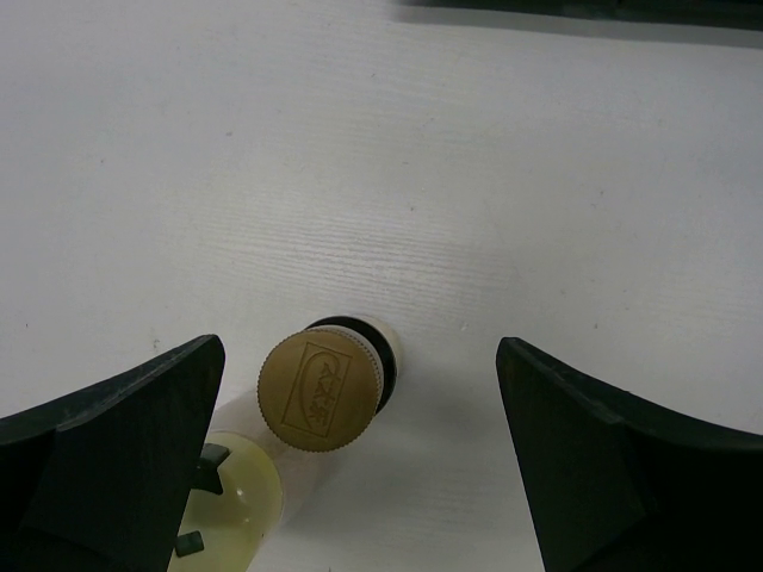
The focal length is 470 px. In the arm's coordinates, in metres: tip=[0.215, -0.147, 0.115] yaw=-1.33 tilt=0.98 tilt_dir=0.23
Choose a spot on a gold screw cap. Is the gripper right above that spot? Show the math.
Gold screw cap: pixel (318, 387)
Going straight down, the gripper lands at: (360, 346)
Error right in the picture ≈ -0.008 m
Error up in the picture ≈ -0.008 m
Picture right, in the arm's axes = (cos(yaw), sin(yaw)) = (cos(-1.33), sin(-1.33)) = (0.238, -0.971)
Picture up, in the arm's axes = (-sin(yaw), cos(yaw)) = (0.971, 0.238)
Move = error right × picture right + error up × picture up = -0.008 × (0.238, -0.971) + (-0.008) × (0.971, 0.238) = (-0.010, 0.006) m
New position = tip + move = (0.215, -0.147) + (-0.010, 0.006) = (0.205, -0.141) m
Distance to move = √((-0.010)² + 0.006²) = 0.012 m
Lined up (within 0.02 m)? 0.012 < 0.02, so yes
